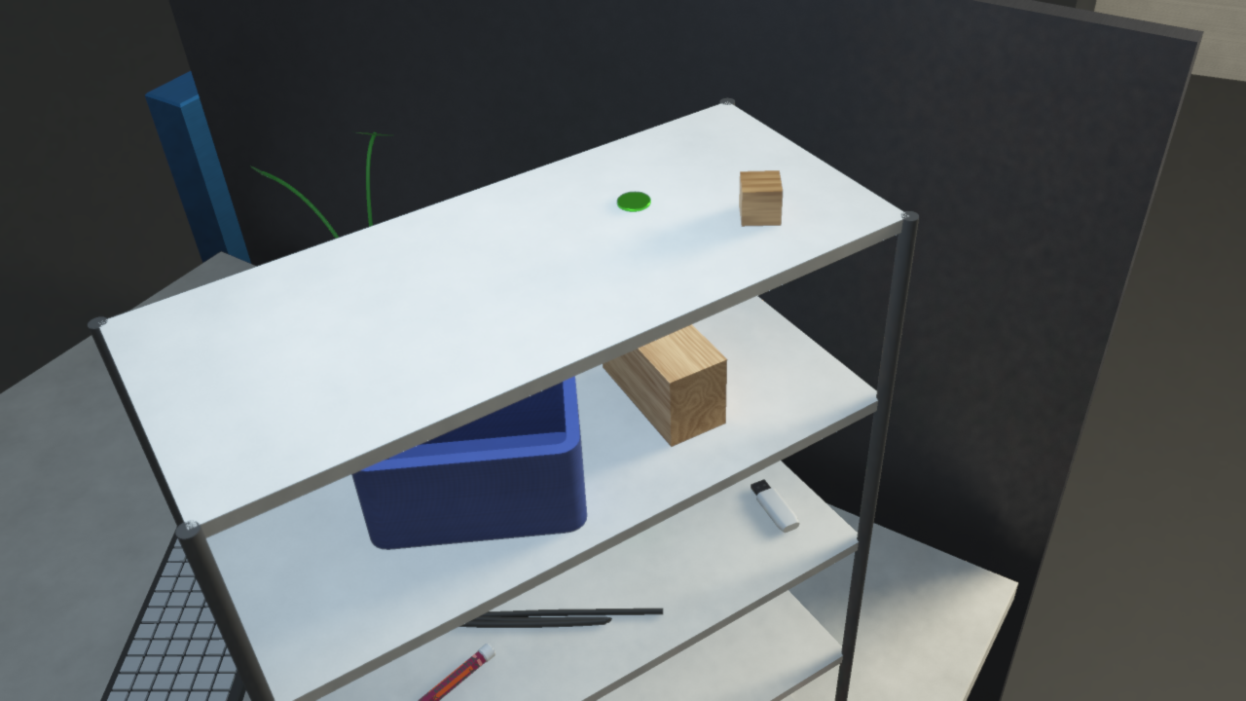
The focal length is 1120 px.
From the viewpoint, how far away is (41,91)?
11.793 ft

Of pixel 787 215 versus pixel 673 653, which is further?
pixel 673 653

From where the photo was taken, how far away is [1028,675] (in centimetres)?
179.0

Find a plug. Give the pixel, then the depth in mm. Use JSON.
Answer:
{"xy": [775, 506], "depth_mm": 812}

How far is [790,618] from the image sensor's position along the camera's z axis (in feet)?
2.987

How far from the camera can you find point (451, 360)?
1.781 ft

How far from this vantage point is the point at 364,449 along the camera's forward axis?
0.498m

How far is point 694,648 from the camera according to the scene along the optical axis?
0.892m

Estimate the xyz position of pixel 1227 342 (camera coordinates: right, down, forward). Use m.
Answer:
(1.297, -0.018, 2.394)

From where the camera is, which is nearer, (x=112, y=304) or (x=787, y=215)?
(x=787, y=215)

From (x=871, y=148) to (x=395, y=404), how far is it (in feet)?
1.954

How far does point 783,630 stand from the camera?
0.902 meters

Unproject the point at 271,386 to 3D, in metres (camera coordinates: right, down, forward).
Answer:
(-0.168, 0.017, 0.534)

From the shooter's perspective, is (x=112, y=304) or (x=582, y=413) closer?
(x=582, y=413)

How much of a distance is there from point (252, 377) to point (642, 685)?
0.455m

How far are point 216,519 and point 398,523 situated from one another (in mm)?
155

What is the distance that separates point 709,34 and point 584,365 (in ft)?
1.817

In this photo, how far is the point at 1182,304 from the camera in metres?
2.500
